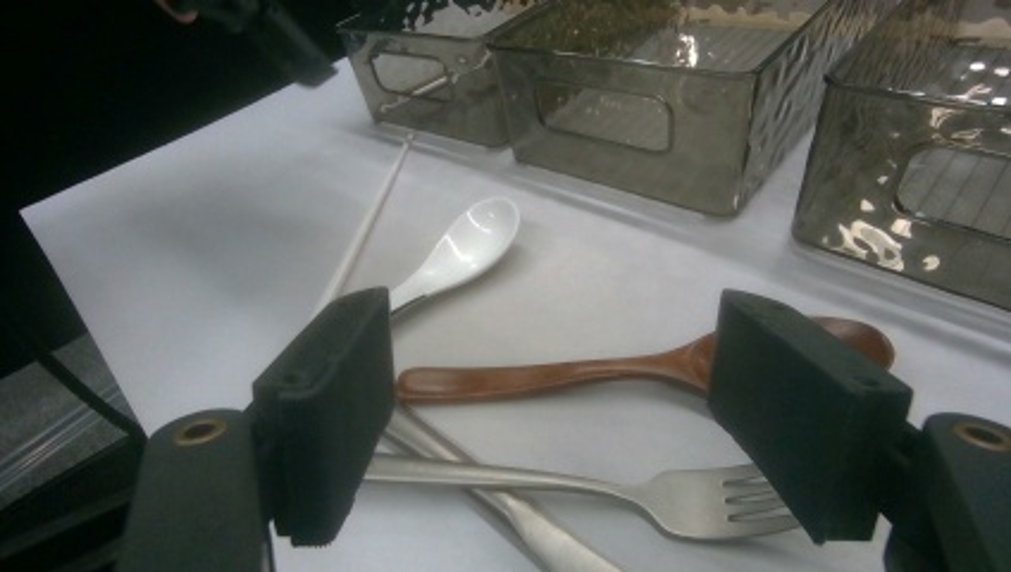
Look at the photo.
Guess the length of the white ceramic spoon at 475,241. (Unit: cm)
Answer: 7.3
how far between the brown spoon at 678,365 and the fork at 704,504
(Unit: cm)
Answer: 5.0
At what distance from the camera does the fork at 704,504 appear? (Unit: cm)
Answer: 16.3
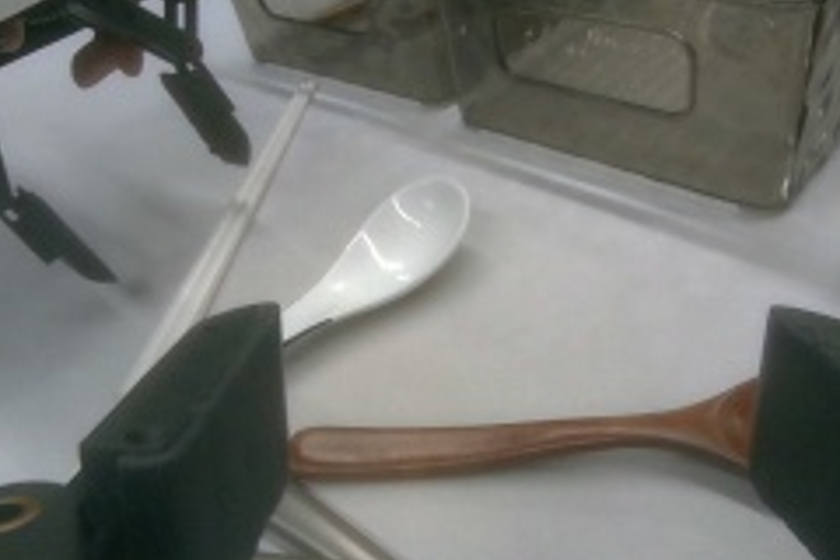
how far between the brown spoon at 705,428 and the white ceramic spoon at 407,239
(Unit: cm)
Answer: 12.5
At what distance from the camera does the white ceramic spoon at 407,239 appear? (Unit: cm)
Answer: 27.2
